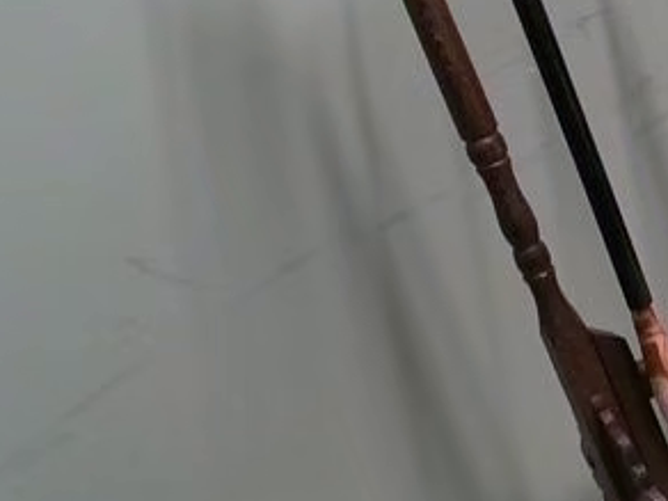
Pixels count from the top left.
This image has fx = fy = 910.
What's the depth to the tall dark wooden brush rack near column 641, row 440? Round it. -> Roughly 26 centimetres.
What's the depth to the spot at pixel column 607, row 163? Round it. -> Roughly 38 centimetres.
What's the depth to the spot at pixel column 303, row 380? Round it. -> Roughly 39 centimetres.
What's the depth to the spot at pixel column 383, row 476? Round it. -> Roughly 40 centimetres.
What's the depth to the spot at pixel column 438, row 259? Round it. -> Roughly 39 centimetres.
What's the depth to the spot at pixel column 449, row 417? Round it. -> Roughly 40 centimetres.
